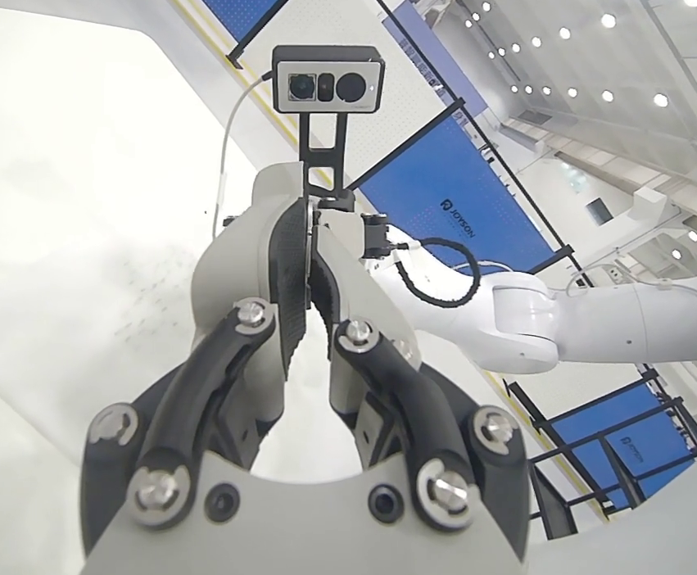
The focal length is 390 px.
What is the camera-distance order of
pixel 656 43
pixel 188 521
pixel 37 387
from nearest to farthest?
pixel 188 521 < pixel 37 387 < pixel 656 43

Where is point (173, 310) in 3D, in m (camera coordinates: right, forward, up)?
(-0.172, 0.377, -0.023)

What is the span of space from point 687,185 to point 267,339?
23.493ft

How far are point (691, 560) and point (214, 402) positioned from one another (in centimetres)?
39.5

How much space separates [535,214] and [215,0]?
300.1 centimetres

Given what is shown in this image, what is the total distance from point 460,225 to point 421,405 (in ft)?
11.180

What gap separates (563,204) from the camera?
241.26 inches

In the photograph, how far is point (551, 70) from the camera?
6.229m

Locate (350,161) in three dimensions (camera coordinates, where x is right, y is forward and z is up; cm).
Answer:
(1.9, 317.1, 103.9)

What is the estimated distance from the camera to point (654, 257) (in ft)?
19.196

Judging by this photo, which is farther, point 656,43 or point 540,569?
point 656,43

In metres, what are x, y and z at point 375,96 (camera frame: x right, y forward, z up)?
(0.017, 0.230, 0.117)

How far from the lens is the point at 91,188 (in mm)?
354

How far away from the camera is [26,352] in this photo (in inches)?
9.90

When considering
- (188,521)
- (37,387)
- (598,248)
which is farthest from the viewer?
(598,248)

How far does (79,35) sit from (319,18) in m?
2.706

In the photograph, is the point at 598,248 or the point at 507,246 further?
the point at 598,248

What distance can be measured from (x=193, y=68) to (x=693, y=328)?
2645 millimetres

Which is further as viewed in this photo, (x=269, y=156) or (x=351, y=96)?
(x=269, y=156)

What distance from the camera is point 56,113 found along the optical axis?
35.4 centimetres

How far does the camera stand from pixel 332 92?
0.732 ft

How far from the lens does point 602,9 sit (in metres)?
4.777

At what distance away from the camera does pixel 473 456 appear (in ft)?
0.243
